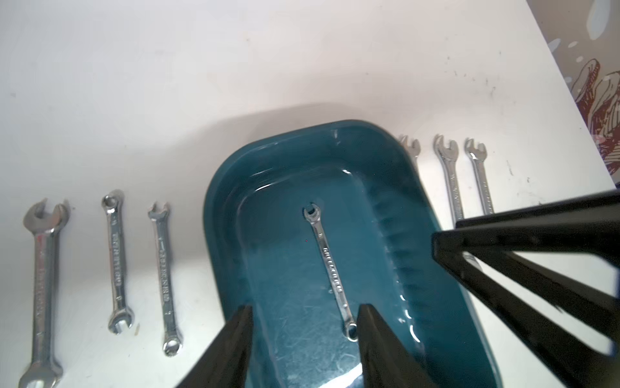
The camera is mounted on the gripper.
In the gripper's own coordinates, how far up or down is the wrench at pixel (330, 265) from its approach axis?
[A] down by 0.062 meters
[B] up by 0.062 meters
A
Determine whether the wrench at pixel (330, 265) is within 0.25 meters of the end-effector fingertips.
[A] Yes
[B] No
A
